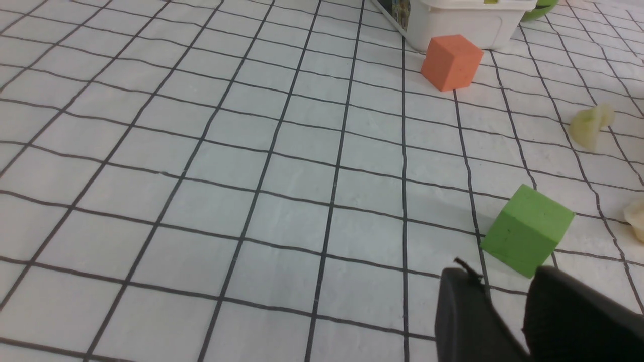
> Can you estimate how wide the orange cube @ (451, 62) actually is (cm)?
4.8 cm
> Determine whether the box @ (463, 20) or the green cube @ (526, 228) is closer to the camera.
the green cube
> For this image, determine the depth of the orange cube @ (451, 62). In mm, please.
397 mm
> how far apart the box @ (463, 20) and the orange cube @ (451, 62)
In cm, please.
7.2 cm
